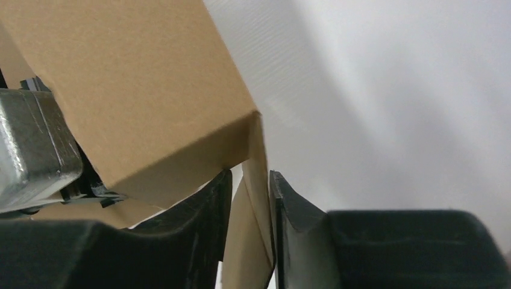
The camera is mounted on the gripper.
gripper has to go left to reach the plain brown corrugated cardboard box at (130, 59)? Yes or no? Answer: yes
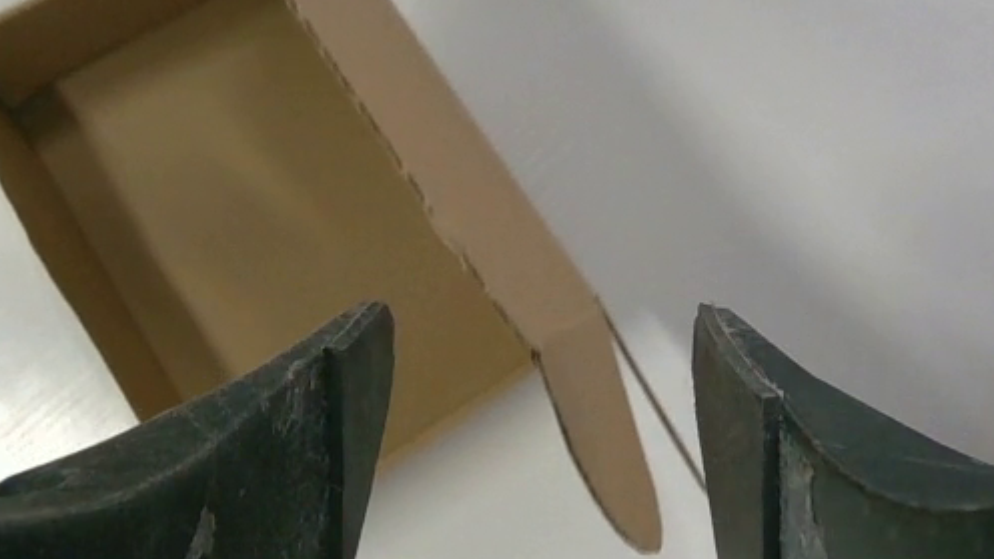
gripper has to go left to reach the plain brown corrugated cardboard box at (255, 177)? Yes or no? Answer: yes
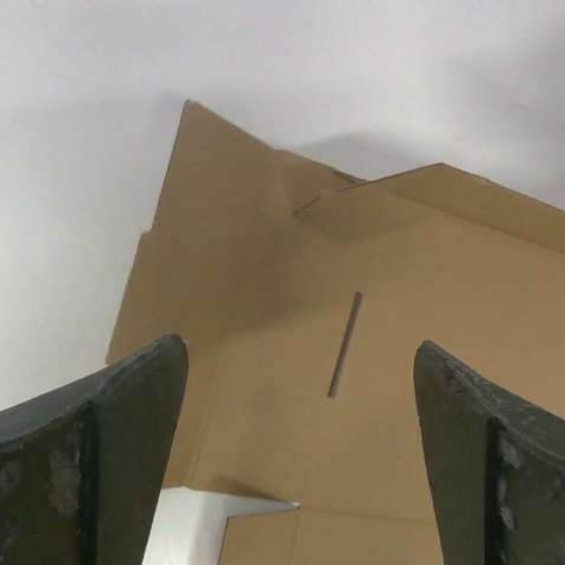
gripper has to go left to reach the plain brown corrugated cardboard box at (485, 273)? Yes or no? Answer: no
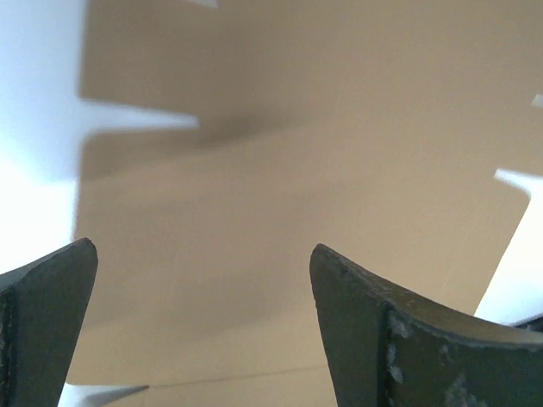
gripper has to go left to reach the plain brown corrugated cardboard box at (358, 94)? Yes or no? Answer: no
